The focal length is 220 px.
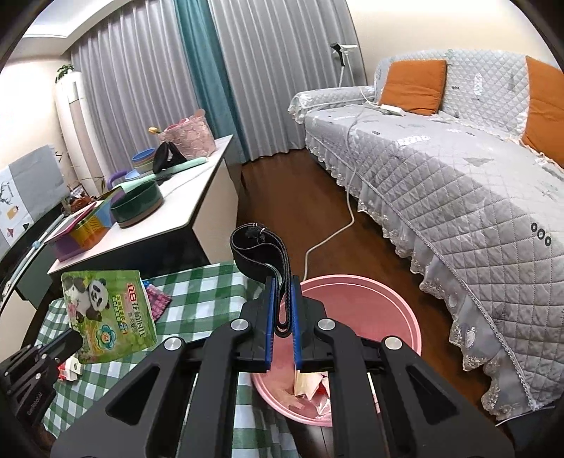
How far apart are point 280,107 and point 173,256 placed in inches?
76.77

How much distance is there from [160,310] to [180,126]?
2.411 ft

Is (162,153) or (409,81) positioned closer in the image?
(162,153)

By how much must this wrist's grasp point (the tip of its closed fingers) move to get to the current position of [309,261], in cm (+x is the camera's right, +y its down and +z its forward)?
(10.4, 7.8, 68.1)

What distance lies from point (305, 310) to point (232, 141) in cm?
125.3

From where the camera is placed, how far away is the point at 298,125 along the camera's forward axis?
1.987 m

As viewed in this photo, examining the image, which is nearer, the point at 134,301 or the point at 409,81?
the point at 134,301

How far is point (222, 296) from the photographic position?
331mm

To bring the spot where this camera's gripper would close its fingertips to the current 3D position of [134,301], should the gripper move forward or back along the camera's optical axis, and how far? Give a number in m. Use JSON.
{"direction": "forward", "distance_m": 0.069}

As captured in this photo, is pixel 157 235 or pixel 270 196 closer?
pixel 157 235

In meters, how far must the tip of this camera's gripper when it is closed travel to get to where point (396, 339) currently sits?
0.076

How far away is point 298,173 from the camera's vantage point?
159.9 cm

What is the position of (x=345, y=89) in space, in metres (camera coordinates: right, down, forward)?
(0.511, -1.132, 1.402)

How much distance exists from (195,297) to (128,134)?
90.76 inches

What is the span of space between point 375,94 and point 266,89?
39.68 inches

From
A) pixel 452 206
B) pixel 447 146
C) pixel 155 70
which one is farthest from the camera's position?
pixel 155 70

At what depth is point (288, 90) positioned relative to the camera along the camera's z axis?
177.5 centimetres

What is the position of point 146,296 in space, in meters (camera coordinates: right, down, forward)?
(-0.169, 0.082, 0.223)

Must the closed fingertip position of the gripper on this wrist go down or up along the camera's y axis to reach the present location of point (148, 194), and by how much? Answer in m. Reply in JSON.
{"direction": "up", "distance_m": 0.121}

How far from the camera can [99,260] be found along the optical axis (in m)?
0.363

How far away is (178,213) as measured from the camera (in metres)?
0.403

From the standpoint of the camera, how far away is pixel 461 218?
0.325 m

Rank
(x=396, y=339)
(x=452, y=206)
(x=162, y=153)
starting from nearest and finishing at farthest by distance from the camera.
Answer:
(x=396, y=339)
(x=452, y=206)
(x=162, y=153)

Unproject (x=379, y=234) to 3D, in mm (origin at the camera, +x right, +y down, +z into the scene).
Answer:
(405, 13, 840)

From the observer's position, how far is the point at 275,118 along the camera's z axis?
193.3 centimetres

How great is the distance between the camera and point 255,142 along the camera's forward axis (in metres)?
2.058

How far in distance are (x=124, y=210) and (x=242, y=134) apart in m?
1.816
